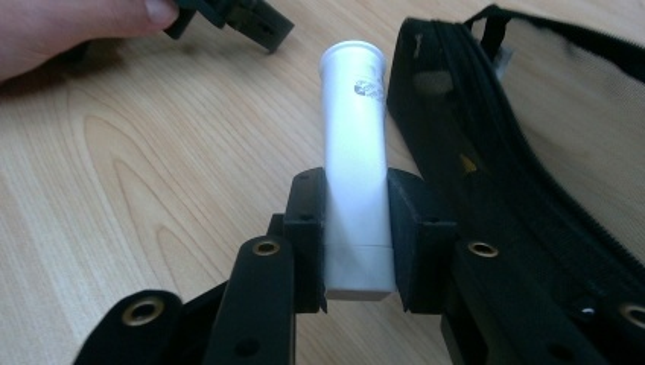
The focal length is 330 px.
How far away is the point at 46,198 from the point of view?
0.160 meters

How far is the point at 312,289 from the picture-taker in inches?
3.10

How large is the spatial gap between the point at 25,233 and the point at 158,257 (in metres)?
0.063

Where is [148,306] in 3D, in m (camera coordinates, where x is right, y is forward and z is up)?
(-0.031, 0.060, -0.023)

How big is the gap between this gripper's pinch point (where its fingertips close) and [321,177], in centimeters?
1.4

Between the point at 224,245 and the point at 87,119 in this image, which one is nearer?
the point at 224,245

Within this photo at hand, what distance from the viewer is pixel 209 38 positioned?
0.779ft

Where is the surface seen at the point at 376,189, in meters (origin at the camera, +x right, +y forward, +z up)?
(0.017, 0.102, -0.002)

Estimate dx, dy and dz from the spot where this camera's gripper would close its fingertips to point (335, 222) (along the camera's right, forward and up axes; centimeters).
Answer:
(-0.5, -1.7, -0.5)

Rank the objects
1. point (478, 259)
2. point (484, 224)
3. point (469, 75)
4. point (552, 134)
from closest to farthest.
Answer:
point (478, 259) → point (484, 224) → point (469, 75) → point (552, 134)

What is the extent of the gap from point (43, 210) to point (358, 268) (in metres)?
0.158

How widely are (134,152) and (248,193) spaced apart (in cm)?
6.8

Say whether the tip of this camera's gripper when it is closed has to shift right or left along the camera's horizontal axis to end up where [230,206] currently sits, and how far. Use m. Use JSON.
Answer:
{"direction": "left", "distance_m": 0.055}

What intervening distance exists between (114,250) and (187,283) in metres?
0.038

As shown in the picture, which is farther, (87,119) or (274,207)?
(87,119)

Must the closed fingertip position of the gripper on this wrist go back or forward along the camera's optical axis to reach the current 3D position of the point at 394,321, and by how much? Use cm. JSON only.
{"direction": "forward", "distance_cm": 3.0}

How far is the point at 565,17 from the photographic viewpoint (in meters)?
0.296

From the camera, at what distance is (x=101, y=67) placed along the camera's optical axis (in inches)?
8.36

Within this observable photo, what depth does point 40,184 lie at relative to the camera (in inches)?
6.45

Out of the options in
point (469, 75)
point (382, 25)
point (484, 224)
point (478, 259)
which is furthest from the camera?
point (382, 25)

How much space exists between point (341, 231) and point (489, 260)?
0.039 meters

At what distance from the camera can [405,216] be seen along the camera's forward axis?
83 mm

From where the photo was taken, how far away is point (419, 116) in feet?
0.511

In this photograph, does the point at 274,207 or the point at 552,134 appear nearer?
the point at 274,207

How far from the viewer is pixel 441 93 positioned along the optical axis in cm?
13.3

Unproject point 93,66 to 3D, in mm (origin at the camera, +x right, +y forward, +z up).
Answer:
(-148, 212, 75)

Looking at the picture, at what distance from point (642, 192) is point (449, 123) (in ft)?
0.513
